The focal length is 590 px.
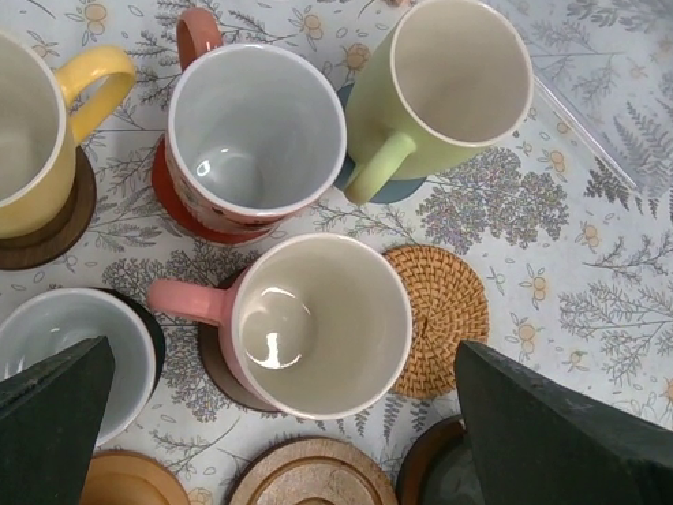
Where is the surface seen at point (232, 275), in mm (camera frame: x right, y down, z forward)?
(-63, 14, 349)

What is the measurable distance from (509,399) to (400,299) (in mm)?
155

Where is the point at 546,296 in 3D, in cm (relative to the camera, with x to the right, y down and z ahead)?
(14.7, 3.2, 42.6)

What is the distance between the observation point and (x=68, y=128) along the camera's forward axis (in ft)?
0.788

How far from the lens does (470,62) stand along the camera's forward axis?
1.130 ft

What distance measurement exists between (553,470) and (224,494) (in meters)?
0.278

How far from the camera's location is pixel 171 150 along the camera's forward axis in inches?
9.89

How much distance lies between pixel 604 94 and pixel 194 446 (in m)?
0.396

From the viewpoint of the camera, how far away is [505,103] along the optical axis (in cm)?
32.8

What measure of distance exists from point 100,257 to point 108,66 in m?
0.121

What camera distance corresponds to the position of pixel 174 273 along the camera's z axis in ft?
1.124

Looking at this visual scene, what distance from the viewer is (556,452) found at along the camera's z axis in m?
0.094

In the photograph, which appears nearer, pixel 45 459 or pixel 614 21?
pixel 45 459

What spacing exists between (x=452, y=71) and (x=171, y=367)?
240mm

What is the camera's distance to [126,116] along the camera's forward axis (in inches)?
13.72

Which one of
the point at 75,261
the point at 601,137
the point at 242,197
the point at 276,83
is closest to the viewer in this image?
the point at 276,83

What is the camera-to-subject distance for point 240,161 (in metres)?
0.361

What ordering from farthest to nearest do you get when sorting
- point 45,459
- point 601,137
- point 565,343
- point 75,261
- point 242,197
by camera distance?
1. point 601,137
2. point 565,343
3. point 242,197
4. point 75,261
5. point 45,459

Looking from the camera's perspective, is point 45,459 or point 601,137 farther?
point 601,137

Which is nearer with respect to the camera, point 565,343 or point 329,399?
point 329,399

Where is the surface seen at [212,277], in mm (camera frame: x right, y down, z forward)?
(-76, 15, 350)

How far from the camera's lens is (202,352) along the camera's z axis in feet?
1.102

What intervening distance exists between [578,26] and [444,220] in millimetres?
200
